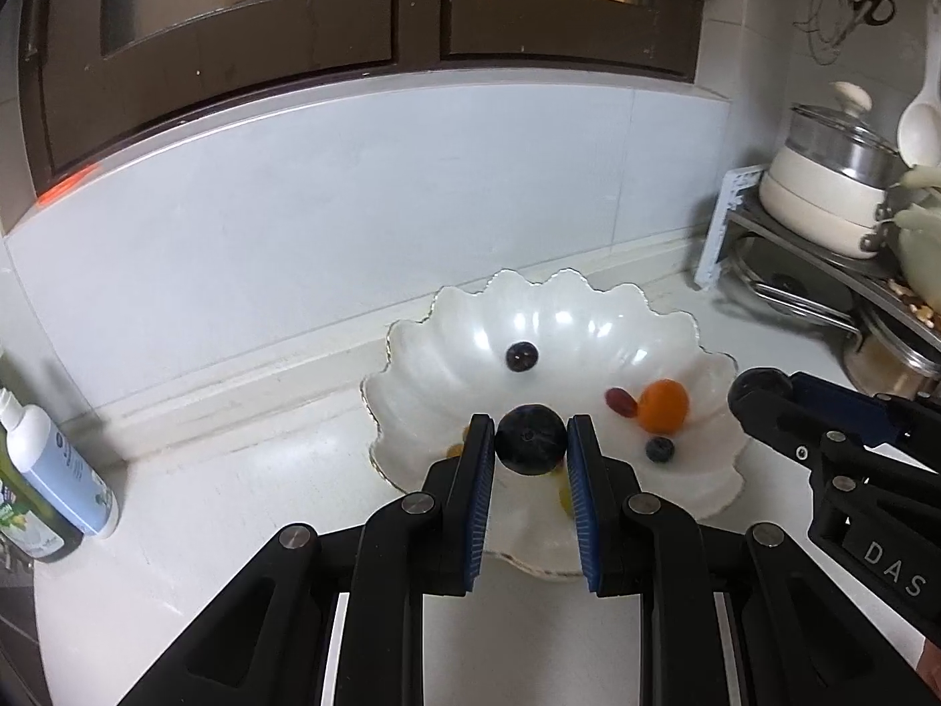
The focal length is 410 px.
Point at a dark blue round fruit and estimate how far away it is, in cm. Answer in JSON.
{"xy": [532, 436], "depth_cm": 11.8}
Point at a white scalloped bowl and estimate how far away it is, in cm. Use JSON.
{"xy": [595, 339], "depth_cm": 39.3}
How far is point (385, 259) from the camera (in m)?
0.330
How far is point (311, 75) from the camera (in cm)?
26.0
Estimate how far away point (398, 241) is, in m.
0.327
